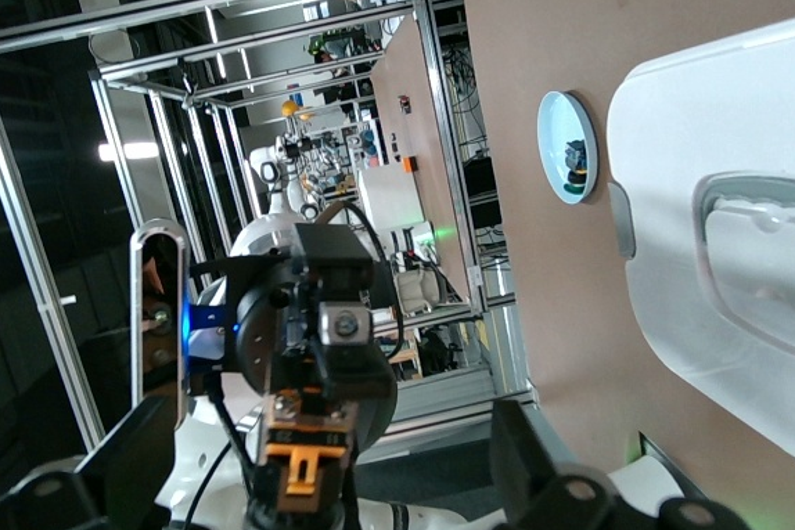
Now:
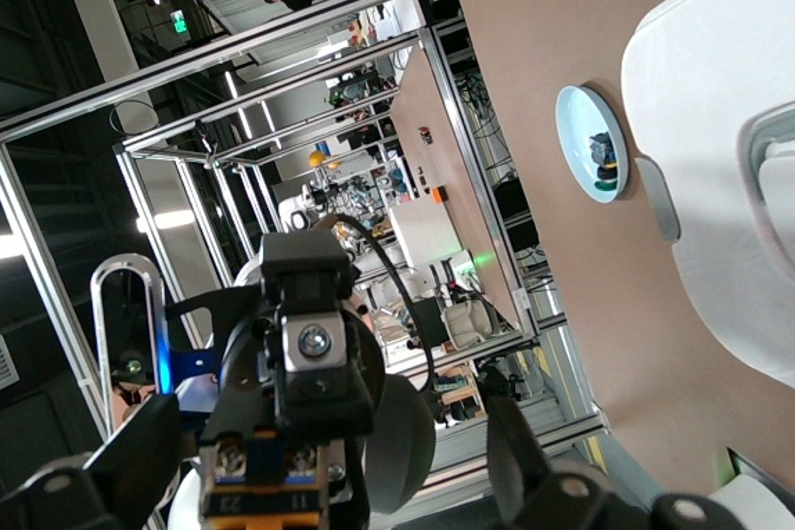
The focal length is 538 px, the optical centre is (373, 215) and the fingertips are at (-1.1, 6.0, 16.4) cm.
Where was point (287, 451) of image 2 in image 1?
[327, 403]
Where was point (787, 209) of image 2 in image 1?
[722, 252]
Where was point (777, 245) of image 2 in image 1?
[710, 279]
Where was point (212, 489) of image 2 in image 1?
[272, 424]
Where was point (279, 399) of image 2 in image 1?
[323, 365]
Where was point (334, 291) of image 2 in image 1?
[359, 284]
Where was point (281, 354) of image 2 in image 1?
[317, 330]
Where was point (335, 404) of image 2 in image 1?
[365, 374]
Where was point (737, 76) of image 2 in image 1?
[704, 139]
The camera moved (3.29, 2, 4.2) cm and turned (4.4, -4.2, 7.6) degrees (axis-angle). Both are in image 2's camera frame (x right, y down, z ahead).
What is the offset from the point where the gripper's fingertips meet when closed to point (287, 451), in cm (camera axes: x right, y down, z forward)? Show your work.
In image 1: (327, 403)
Lens distortion: small
With the camera's turn undone = (327, 403) rotated by (-4.4, 4.2, -7.6) degrees = (394, 452)
Parallax in x = 394 − 287 = 107 px
Pixels from centre = 394 − 373 = 21 px
Depth = (focal length × move right − pixels from centre × move ahead) / parallax = (538 × 3.29 − 21 × 4.2) / 107 = (1770.02 − 88.2) / 107 = 1681.82 / 107 = 15.7 cm
Right of the camera = (x − centre x) × depth / focal length = (287 − 373) × 15.7 / 538 = -2.5 cm
Down from the camera = (y − centre y) × depth / focal length = (451 − 215) × 15.7 / 538 = 6.9 cm
Offset = (right, down, depth) − fingertips = (-2.5, 6.9, 15.7) − (-1.1, 6.0, 16.4) = (-1.4, 0.9, -0.7) cm
Would the fingertips close on that exact spot? yes
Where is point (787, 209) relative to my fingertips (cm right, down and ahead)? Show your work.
In image 1: (722, 252)
Lens distortion: small
With the camera's turn undone = (722, 252) rotated by (-4.4, 4.2, -7.6) degrees = (788, 245)
Parallax in y = 245 − 209 = 36 px
Pixels from centre = 245 − 215 = 30 px
Depth = (focal length × move down − pixels from centre × move ahead) / parallax = (538 × 2 − 30 × 4.2) / 36 = (1076 − 126) / 36 = 950 / 36 = 26.4 cm
Right of the camera ≈ 20.6 cm
Down from the camera ≈ -0.3 cm
Offset = (right, down, depth) − fingertips = (20.6, -0.3, 26.4) − (-1.1, 6.0, 16.4) = (21.7, -6.3, 10.0) cm
Would the fingertips close on that exact spot? no
